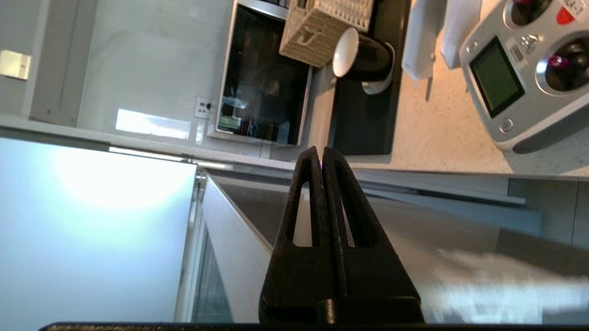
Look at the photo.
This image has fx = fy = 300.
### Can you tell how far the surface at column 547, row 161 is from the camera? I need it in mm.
About 319 mm

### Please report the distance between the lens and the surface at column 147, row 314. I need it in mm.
About 588 mm

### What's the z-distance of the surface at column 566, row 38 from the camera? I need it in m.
About 0.27 m

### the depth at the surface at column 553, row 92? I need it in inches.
About 11 in

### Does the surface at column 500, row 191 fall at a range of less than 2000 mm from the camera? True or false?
True

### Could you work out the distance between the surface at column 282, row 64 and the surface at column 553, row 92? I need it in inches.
About 29 in

